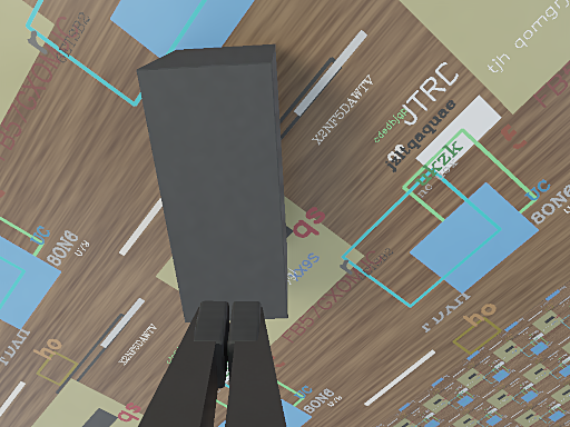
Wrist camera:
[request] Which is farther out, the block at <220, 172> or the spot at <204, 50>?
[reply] The spot at <204, 50> is more distant.
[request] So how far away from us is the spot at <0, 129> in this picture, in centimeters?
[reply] About 25.4 cm from the camera.
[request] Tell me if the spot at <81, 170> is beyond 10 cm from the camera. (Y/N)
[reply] Y
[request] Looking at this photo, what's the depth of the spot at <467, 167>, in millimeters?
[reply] That's 264 mm.
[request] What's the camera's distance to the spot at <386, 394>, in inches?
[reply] About 13.7 in from the camera.
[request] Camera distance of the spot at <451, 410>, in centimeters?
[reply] About 158.6 cm from the camera.
